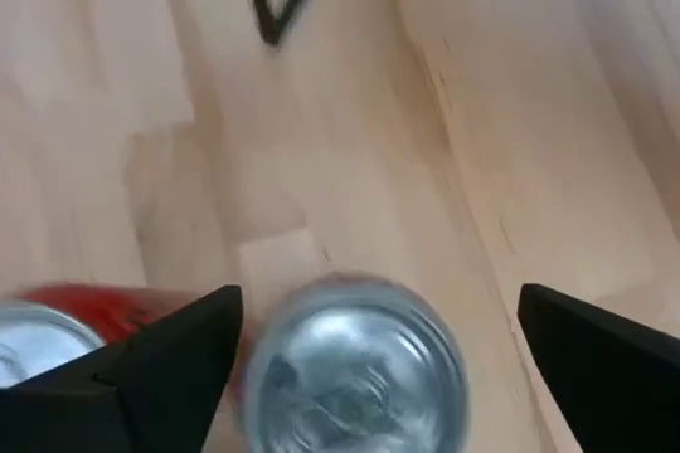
### Figure out the distance from the fingertips to the red can seen at 34,334. [cm] Return JSON.
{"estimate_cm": 8.6}

